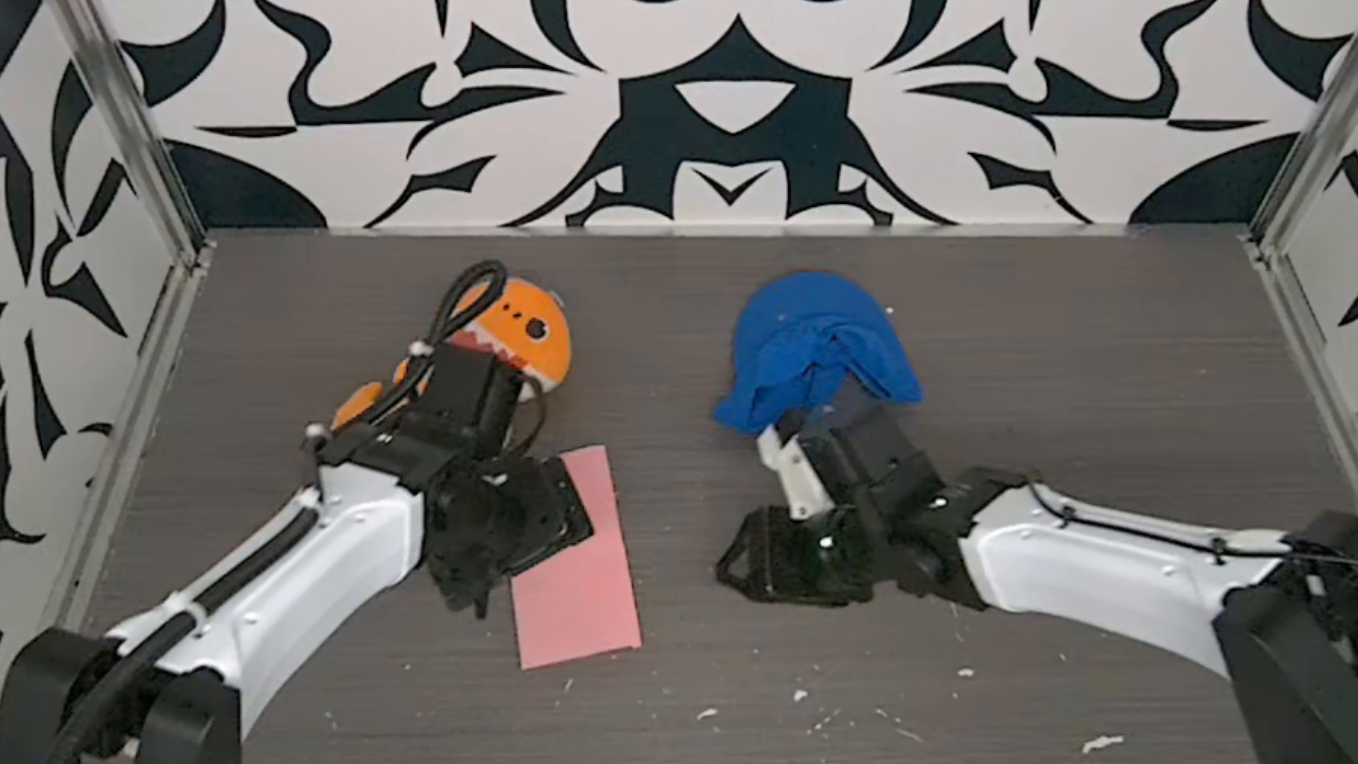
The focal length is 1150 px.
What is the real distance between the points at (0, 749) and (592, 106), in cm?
83.9
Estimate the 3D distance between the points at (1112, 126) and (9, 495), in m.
1.100
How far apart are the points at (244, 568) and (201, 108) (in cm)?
76.8
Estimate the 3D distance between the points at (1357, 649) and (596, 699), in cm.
55.3
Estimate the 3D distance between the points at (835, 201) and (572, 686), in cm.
60.8
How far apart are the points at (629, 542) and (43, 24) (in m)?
0.699
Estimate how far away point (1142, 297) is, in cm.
123.7
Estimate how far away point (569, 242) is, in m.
1.272
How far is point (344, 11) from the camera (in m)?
1.076
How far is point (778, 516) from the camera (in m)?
0.831
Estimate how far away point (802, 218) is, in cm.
128.5
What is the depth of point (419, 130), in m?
1.193
